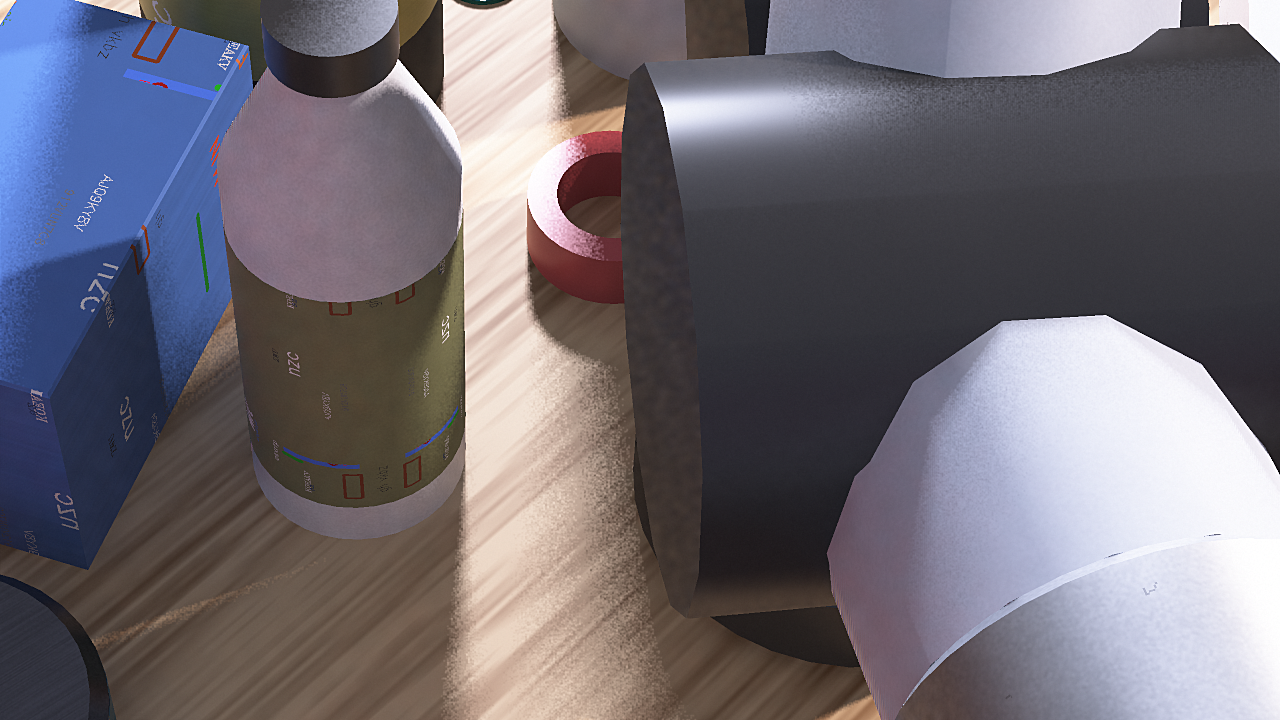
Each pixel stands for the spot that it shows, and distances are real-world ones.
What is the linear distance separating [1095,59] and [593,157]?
0.359 metres

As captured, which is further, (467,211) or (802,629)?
(467,211)

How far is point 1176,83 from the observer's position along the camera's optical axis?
39.0cm

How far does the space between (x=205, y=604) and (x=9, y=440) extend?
0.229ft

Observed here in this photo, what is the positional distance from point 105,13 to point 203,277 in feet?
0.244

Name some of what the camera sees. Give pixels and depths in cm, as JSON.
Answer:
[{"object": "bottle", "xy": [346, 273], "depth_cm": 59.7}]

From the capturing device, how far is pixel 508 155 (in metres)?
0.768

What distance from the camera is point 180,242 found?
676 millimetres

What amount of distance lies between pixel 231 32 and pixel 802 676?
234 millimetres

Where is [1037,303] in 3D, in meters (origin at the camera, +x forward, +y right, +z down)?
(0.372, 0.057, -0.008)

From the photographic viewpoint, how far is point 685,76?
394 mm

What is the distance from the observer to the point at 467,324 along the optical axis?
730mm

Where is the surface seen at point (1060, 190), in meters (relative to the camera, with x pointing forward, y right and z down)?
(0.376, 0.061, -0.024)

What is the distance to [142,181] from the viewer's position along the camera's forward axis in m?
0.656

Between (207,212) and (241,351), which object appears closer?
(241,351)

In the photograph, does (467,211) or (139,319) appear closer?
(139,319)

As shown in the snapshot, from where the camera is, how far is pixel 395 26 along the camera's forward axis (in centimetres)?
56.8

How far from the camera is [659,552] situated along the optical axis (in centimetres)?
43.0
